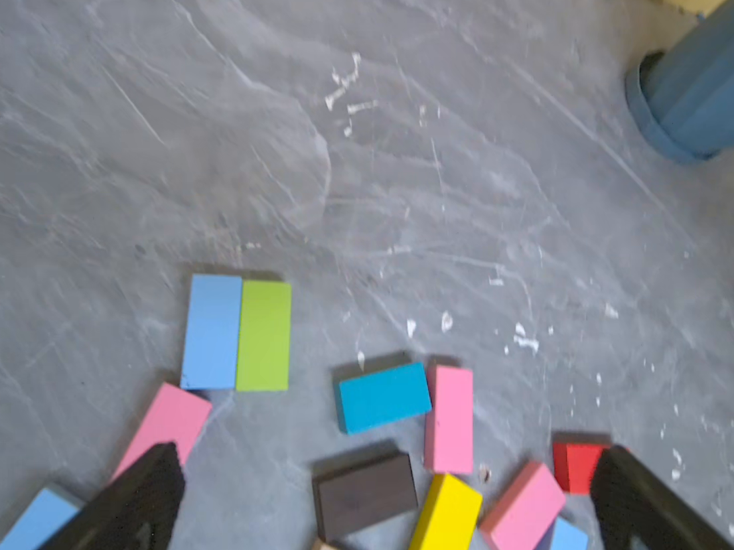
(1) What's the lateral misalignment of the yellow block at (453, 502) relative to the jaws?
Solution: right: 4.6 centimetres
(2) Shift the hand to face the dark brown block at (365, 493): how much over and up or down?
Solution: left: 0.8 centimetres, then down: 16.6 centimetres
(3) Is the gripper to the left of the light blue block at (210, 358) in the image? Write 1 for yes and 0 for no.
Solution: 0
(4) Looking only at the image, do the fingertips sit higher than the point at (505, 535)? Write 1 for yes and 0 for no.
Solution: 1
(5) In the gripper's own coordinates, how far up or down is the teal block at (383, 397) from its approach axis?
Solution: down: 13.5 centimetres
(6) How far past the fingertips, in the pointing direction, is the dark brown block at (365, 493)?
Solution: 10.3 centimetres
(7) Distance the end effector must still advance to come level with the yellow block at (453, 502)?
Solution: 11.1 centimetres
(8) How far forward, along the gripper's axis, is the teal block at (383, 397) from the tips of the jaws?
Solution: 14.2 centimetres
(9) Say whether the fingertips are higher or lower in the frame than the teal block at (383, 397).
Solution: lower
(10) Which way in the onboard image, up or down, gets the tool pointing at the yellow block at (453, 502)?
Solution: down
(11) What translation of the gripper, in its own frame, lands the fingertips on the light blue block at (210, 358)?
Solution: left: 9.6 centimetres, then down: 9.3 centimetres, then forward: 13.0 centimetres
